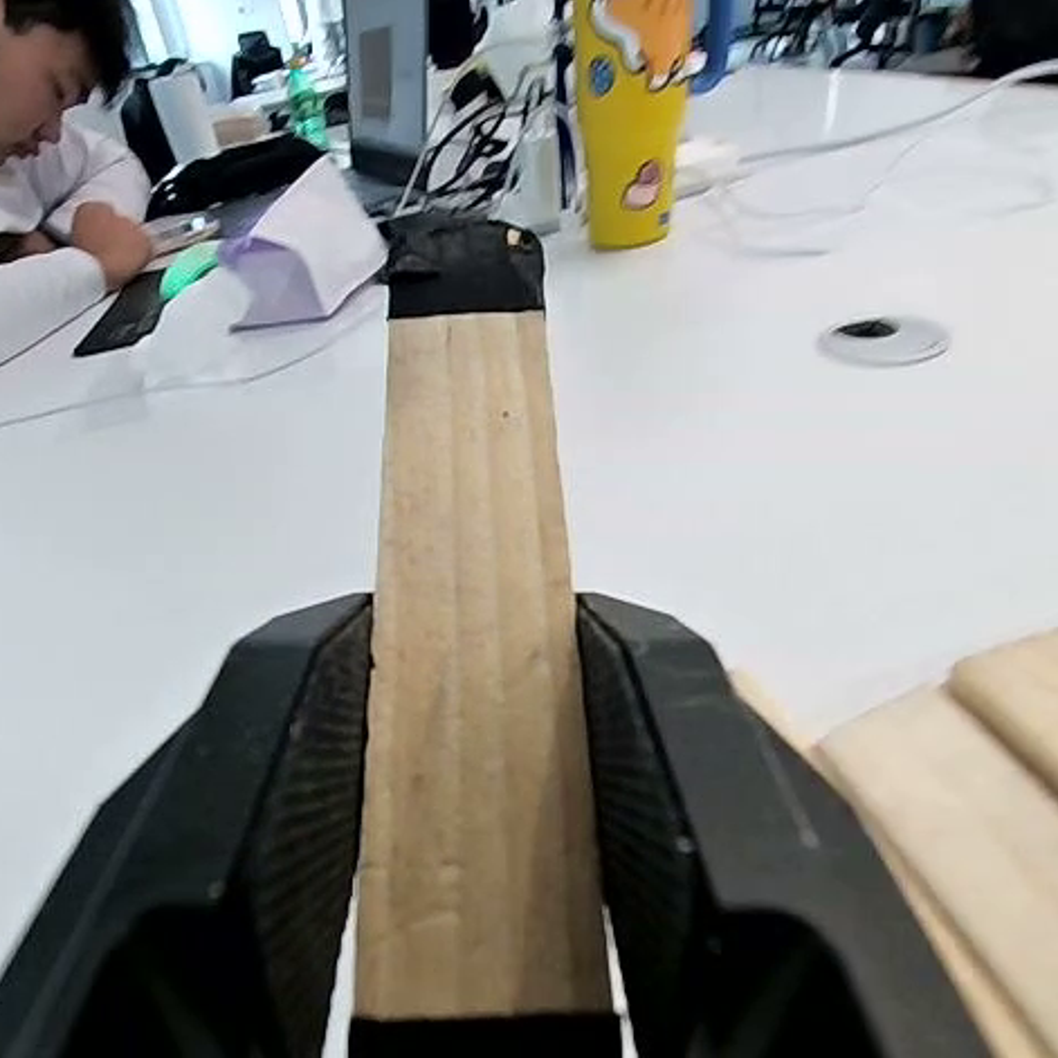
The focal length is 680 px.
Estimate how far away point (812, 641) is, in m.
0.212
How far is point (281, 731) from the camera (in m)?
0.063
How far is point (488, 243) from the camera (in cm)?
13.8
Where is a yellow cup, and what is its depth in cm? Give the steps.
Location: (634, 23)
Edge pixels: (580, 114), (683, 114)
Size in the image = 683 − 580 = 103 px
True size ≈ 7.6 cm
Distance = focal length × true size ÷ size in the image = 680 × 7.6 ÷ 103 = 50.2 cm
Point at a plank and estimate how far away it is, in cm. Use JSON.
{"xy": [479, 917], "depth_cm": 7.5}
